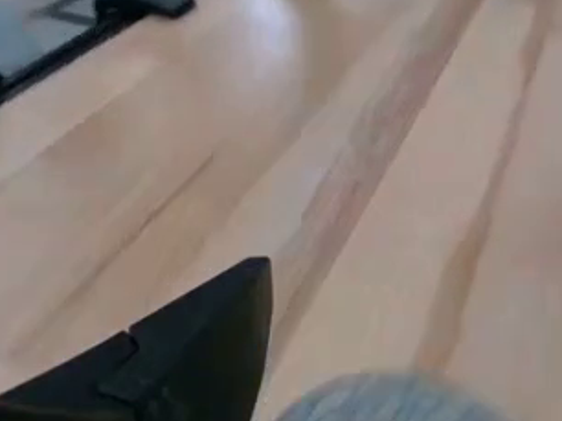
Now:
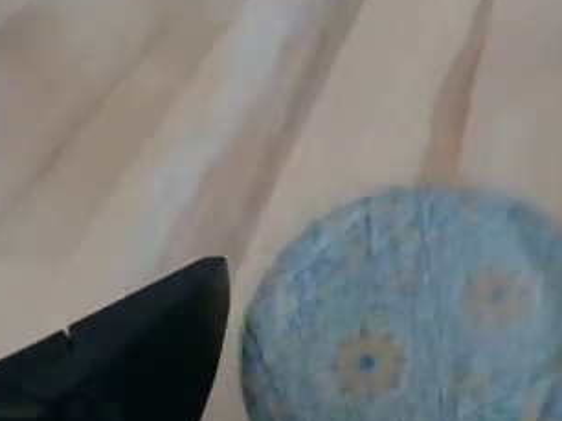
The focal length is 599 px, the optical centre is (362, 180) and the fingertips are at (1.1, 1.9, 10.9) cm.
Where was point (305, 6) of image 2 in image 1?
[338, 158]
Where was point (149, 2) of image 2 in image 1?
[198, 134]
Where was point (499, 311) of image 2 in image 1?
out of view
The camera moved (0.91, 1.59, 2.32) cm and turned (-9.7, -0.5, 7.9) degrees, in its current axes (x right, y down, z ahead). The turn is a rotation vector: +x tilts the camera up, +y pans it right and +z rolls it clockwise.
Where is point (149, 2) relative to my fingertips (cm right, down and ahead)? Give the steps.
In image 1: (198, 134)
Lens distortion: small
Corrected for the turn = (198, 134) rotated by (9.7, 0.5, -7.9) degrees = (188, 54)
Parallax in y = 54 - 2 = 52 px
Pixels from centre = 54 - 180 = -126 px
Depth = (focal length * move down - pixels from centre * move ahead) / parallax = (599 * 1.59 - (-126) * 2.32) / 52 = (952.41 - (-292.32)) / 52 = 1244.73 / 52 = 23.9 cm
Right of the camera = (x - centre x) * depth / focal length = (149 - 362) * 23.9 / 599 = -8.5 cm
Down from the camera = (y - centre y) * depth / focal length = (2 - 180) * 23.9 / 599 = -7.1 cm
Offset = (right, down, depth) - fingertips = (-8.5, -7.1, 23.9) - (1.1, 1.9, 10.9) = (-9.6, -9.0, 13.0) cm
If I closed now, would that point be between the fingertips? no
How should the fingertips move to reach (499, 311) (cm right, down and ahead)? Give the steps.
In image 1: out of view, so can't triangulate
Estimated depth ≈ 8.6 cm
Right of the camera = (x - centre x) * depth / focal length = (499 - 362) * 8.6 / 599 = 2.0 cm
Down from the camera = (y - centre y) * depth / focal length = (311 - 180) * 8.6 / 599 = 1.9 cm
Offset = (right, down, depth) - fingertips = (2.0, 1.9, 8.6) - (1.1, 1.9, 10.9) = (0.9, 0.0, -2.3) cm
If I closed now, would that point be between the fingertips? yes
